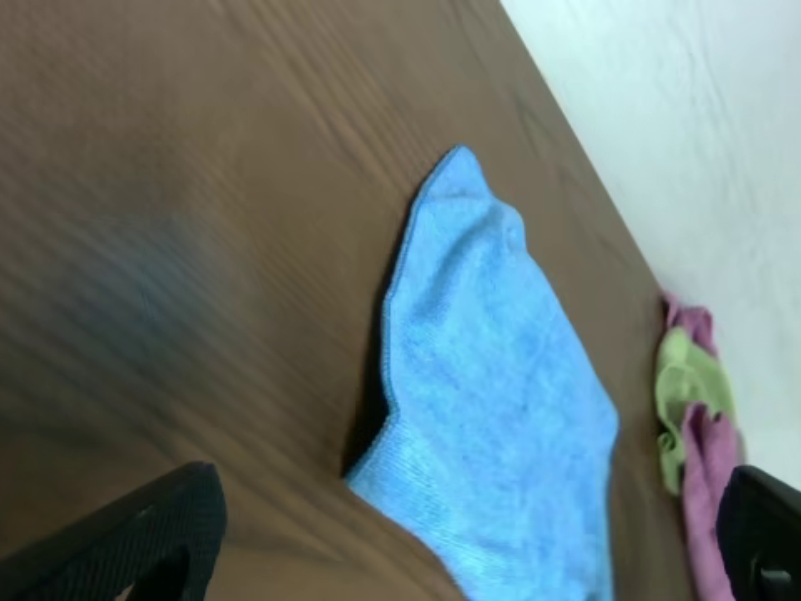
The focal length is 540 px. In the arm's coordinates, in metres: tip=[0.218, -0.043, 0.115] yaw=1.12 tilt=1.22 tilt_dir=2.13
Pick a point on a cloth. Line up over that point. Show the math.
Cloth: at (483, 468)
Going straight down, the gripper lands at: (107, 519)
Gap right in the image ≈ 0.197 m
Gap up in the image ≈ 0.042 m
Image right, in the arm's axes = (cos(yaw), sin(yaw)) = (cos(1.12), sin(1.12)) = (0.436, 0.900)
Image up, in the arm's axes = (-sin(yaw), cos(yaw)) = (-0.900, 0.436)
Move = gap right × image right + gap up × image up = 0.197 × (0.436, 0.900) + 0.042 × (-0.900, 0.436) = (0.048, 0.196) m
New position = tip + move = (0.218, -0.043) + (0.048, 0.196) = (0.266, 0.153) m
Length of the move = √(0.048² + 0.196²) = 0.202 m
Lined up to begin with (within 0.02 m)? 0.202 ≥ 0.02, so no
